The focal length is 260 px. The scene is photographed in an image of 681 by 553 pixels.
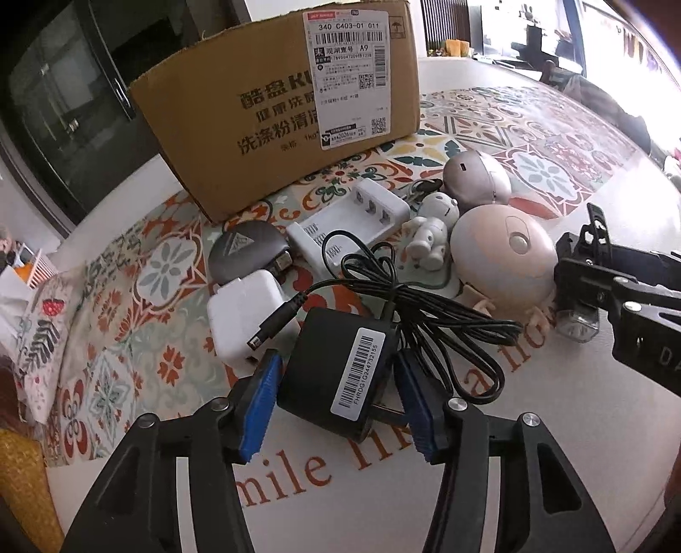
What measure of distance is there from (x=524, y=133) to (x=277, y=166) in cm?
30.9

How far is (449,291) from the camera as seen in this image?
0.146 m

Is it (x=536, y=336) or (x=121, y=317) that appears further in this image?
(x=121, y=317)

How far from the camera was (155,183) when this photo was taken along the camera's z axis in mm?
340

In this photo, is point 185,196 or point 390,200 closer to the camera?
point 390,200

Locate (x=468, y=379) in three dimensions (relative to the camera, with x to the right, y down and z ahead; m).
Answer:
(0.068, 0.047, 0.119)

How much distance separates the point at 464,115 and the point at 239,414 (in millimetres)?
388

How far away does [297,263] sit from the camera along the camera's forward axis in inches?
7.02

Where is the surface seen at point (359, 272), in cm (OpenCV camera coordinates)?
(1.2, -1.0, 14.5)

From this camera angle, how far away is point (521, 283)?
4.25 inches

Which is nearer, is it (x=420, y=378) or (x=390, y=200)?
(x=420, y=378)

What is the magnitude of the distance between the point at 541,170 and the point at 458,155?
0.388 ft

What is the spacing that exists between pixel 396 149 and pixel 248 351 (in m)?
0.227

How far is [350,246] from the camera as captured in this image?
168mm

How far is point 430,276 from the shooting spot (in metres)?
0.154

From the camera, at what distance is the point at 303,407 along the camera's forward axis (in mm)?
103

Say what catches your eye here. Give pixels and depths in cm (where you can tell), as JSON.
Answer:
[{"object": "white robot figurine", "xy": [430, 234], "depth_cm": 14.3}, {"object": "tangled black cable", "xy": [421, 306]}, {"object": "white charger block", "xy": [251, 315], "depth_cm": 12.9}, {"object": "dark round case", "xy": [247, 255], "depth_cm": 15.7}, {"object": "black power adapter", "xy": [336, 374], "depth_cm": 10.3}, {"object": "white battery charger", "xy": [353, 221], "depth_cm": 17.8}]

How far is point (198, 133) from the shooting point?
14.7 centimetres
